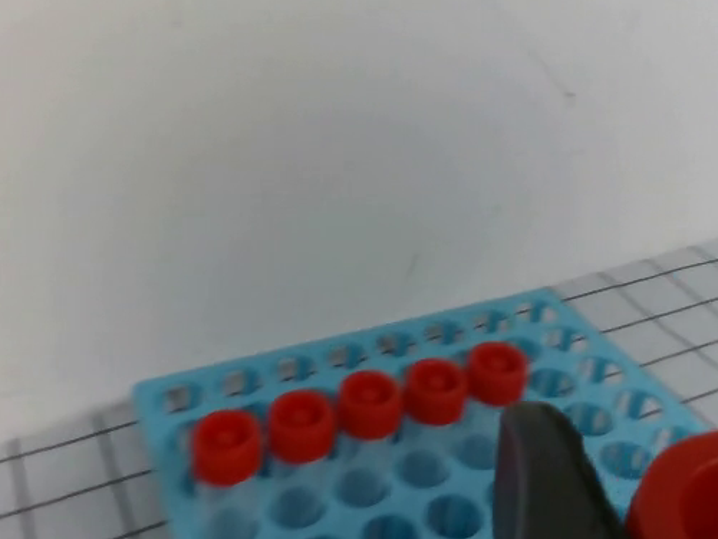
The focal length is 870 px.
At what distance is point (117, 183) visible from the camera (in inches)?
18.99

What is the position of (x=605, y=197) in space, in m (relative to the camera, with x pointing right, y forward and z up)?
(0.181, 0.654, 0.053)

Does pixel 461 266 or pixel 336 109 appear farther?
pixel 461 266

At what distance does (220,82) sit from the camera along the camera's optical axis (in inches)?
18.89

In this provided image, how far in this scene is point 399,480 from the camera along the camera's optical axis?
43.1 centimetres

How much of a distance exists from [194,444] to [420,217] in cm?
26.6

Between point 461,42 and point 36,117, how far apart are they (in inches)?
9.97

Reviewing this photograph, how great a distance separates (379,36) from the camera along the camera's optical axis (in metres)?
0.51

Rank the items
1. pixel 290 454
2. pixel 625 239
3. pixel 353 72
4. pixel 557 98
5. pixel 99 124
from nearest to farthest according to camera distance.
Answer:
pixel 290 454
pixel 99 124
pixel 353 72
pixel 557 98
pixel 625 239

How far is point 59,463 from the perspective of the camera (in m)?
0.52

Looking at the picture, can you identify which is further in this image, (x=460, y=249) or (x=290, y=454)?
(x=460, y=249)

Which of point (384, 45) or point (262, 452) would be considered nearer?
point (262, 452)

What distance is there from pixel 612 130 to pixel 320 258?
0.23m

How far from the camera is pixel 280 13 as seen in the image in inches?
18.74

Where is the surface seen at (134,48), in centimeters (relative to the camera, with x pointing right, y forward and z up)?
(-11.7, 45.0, 11.6)

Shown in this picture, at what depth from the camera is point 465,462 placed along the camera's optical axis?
44.4cm

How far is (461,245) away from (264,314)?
148 millimetres

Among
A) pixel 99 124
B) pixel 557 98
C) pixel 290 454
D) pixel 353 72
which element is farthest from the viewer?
pixel 557 98

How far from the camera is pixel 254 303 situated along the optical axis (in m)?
0.56

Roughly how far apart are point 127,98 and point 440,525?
271 mm

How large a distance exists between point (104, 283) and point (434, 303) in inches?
9.35

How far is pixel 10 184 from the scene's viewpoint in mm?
456

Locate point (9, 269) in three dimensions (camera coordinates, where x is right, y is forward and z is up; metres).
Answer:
(-0.193, 0.479, 0.000)
